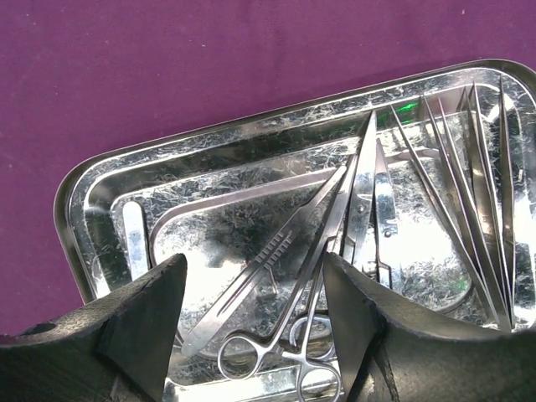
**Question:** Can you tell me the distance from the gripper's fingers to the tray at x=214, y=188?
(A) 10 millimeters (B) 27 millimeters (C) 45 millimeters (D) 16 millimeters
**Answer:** (C)

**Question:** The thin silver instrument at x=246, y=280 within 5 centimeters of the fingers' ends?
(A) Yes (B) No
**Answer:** (A)

